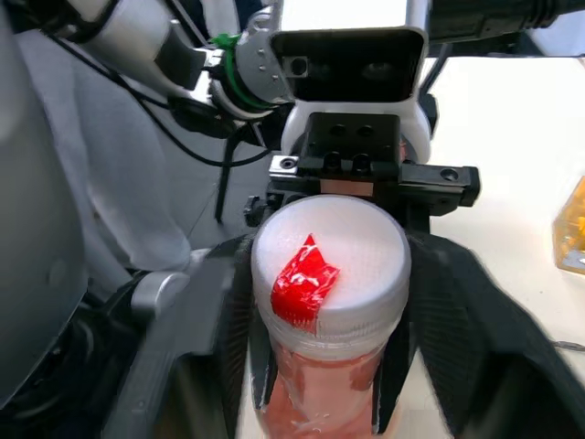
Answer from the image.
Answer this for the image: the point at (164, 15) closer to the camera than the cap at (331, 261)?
nope
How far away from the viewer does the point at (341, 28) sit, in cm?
8.7 centimeters
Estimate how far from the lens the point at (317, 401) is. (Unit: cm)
9.7 centimeters
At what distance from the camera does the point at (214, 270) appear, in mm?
73 millimeters
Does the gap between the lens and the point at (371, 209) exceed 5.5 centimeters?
yep
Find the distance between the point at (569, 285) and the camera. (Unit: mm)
288 millimeters
